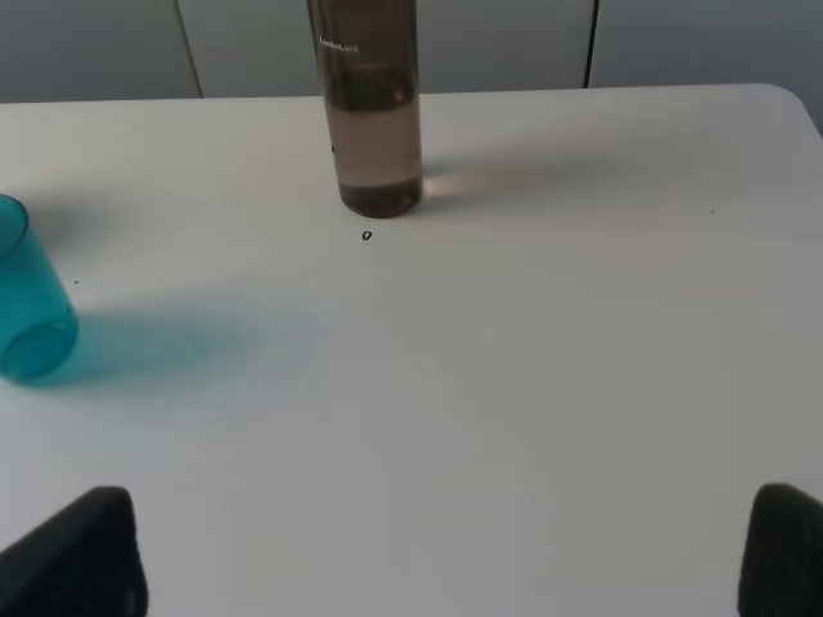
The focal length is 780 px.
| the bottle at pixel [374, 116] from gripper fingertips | 37 cm |
